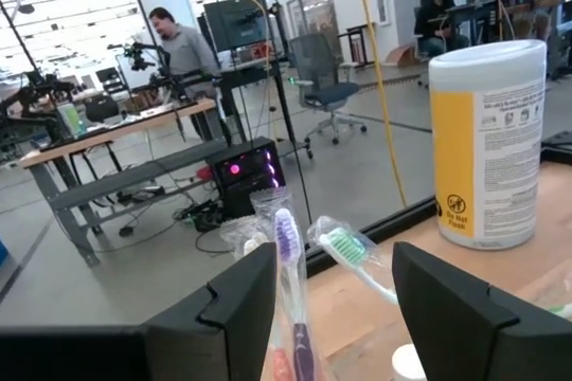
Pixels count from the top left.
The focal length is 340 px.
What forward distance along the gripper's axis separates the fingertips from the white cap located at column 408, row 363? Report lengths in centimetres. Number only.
12.1
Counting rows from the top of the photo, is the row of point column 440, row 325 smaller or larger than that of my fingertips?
larger
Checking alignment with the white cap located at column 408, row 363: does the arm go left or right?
right
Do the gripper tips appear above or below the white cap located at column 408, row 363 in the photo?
above
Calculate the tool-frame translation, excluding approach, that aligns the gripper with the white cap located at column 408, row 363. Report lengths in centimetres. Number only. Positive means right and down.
(7.8, 17.3)
